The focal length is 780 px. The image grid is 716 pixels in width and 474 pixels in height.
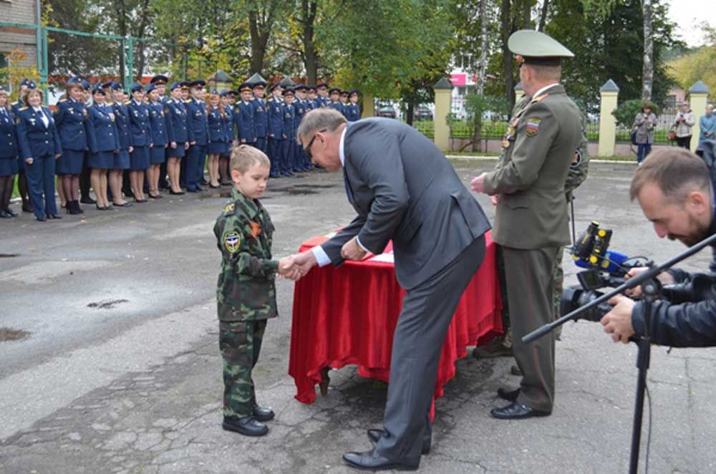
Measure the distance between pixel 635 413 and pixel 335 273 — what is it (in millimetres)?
2117

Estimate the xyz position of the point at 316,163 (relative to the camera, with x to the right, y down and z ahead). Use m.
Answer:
(-0.20, -0.36, 3.85)

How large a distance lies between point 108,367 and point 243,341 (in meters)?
1.67

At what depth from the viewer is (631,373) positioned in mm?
5305

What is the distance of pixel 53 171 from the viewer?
1220cm

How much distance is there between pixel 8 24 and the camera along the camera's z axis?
51.5 ft

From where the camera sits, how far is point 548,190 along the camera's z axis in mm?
4430

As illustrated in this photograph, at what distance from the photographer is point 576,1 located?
3712cm

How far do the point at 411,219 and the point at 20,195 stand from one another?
11130 millimetres

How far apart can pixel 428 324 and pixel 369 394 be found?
51.6 inches

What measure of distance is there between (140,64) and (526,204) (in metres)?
18.7

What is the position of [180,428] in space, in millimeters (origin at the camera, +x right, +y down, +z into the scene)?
(-986, 1062, 4309)

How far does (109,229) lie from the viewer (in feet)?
35.9

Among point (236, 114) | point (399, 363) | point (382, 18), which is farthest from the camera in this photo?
point (382, 18)

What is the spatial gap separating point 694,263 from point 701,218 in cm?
682

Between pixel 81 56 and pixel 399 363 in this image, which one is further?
pixel 81 56

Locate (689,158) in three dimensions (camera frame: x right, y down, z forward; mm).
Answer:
(1097, -260, 2574)

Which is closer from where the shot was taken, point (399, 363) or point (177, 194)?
point (399, 363)

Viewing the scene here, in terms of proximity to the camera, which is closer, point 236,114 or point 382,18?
point 236,114

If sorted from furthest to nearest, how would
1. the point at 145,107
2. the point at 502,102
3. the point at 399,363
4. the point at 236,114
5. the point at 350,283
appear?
the point at 502,102, the point at 236,114, the point at 145,107, the point at 350,283, the point at 399,363

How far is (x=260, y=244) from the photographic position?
13.6ft

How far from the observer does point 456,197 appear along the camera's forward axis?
12.1ft

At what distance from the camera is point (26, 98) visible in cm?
1184
